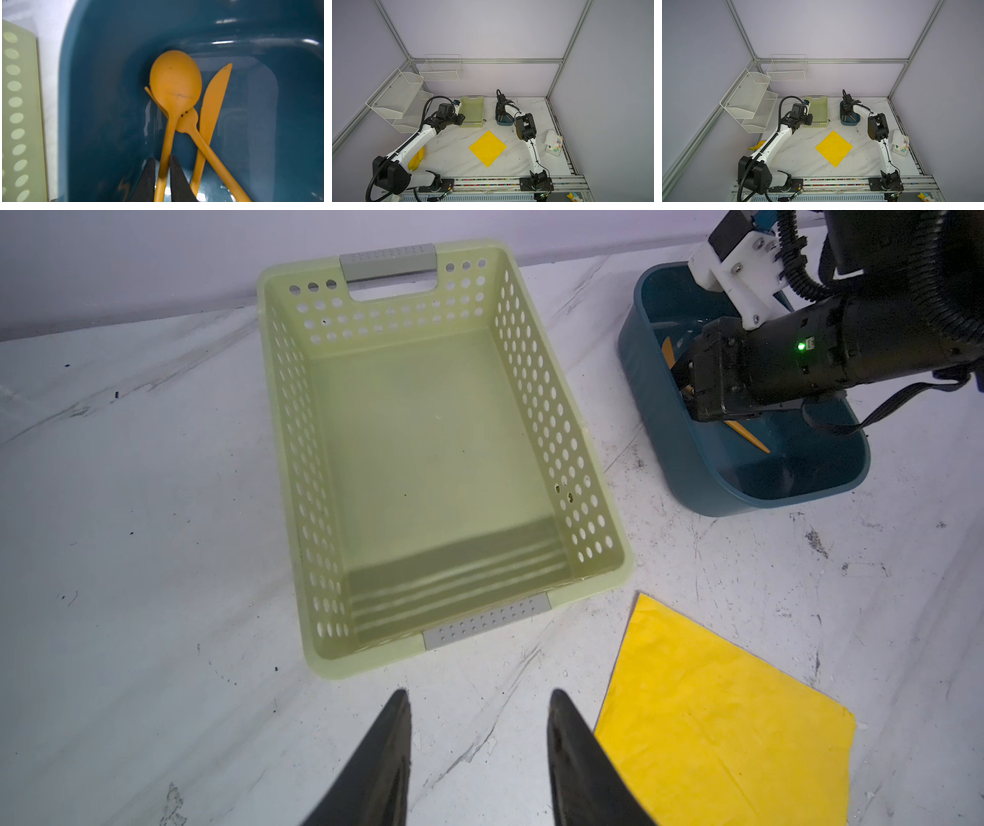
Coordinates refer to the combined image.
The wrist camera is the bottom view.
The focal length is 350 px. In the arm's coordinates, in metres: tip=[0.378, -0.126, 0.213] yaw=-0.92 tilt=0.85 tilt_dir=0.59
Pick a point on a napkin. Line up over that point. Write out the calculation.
Napkin: pixel (734, 722)
Where the gripper would land: (462, 681)
Error right in the image ≈ 0.220 m
Error up in the image ≈ -0.032 m
Image right, in the arm's axes = (cos(yaw), sin(yaw)) = (cos(-0.92), sin(-0.92)) = (0.606, -0.796)
Image up, in the arm's axes = (-sin(yaw), cos(yaw)) = (0.796, 0.606)
Move = error right × image right + error up × image up = 0.220 × (0.606, -0.796) + (-0.032) × (0.796, 0.606) = (0.108, -0.195) m
Target = tip + move = (0.378, -0.126) + (0.108, -0.195) = (0.486, -0.321) m
Distance to move = √(0.108² + (-0.195)²) = 0.223 m
Lined up already (within 0.02 m)? 0.223 ≥ 0.02, so no
